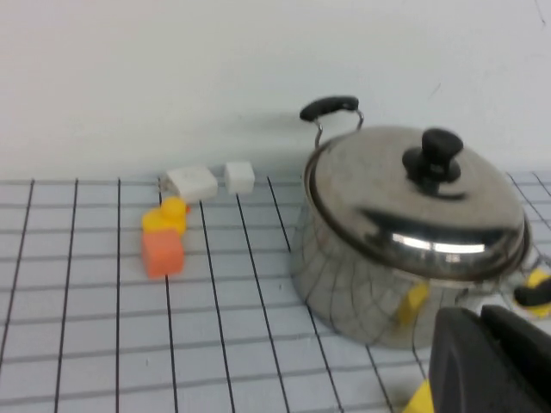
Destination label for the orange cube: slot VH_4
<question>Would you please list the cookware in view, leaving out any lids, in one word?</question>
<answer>Pot</answer>
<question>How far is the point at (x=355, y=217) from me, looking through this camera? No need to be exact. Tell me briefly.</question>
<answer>459 mm from the camera.</answer>
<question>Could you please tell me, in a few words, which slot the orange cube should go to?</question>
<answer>Slot VH_4</answer>
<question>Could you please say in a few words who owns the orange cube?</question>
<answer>I can't tell from the photo</answer>
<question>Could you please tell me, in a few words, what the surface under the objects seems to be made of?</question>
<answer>White tiles</answer>
